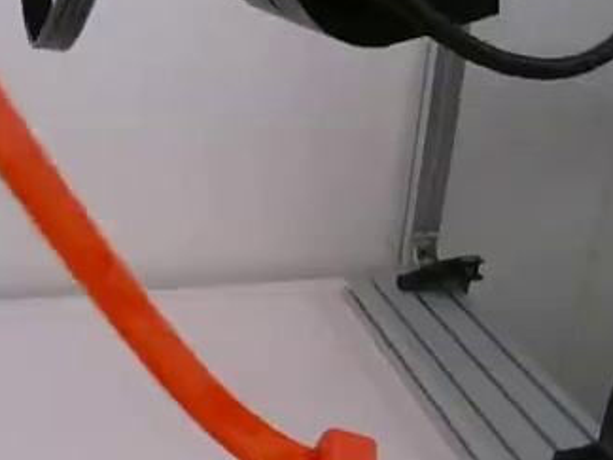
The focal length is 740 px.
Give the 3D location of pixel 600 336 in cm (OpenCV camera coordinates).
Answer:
(47.9, 17.3, 118.5)

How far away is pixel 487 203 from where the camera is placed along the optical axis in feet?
3.313

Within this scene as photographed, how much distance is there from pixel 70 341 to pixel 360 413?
1.030 ft

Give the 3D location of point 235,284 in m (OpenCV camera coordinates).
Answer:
(-0.091, 0.071, 0.945)

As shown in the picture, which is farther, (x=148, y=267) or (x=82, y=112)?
(x=148, y=267)

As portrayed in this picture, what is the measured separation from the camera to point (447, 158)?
92.6cm

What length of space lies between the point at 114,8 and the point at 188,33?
0.080 metres

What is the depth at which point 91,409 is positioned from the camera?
665 millimetres

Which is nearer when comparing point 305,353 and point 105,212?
point 305,353

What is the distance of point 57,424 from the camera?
0.641m

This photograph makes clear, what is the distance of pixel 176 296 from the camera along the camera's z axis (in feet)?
2.907

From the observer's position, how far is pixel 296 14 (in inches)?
8.13

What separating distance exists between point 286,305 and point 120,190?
0.773ft

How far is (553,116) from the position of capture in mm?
981

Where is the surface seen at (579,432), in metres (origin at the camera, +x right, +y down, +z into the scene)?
(0.243, 0.180, 0.640)

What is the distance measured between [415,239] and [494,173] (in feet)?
0.481

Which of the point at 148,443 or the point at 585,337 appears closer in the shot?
the point at 148,443

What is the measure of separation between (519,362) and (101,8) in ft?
1.843

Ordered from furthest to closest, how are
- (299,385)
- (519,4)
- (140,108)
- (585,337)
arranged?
1. (585,337)
2. (519,4)
3. (140,108)
4. (299,385)

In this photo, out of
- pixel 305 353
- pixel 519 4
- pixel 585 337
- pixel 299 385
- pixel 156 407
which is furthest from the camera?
pixel 585 337

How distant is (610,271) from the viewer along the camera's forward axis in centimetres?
113.2

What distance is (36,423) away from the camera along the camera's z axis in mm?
642

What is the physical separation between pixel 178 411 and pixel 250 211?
0.319 metres
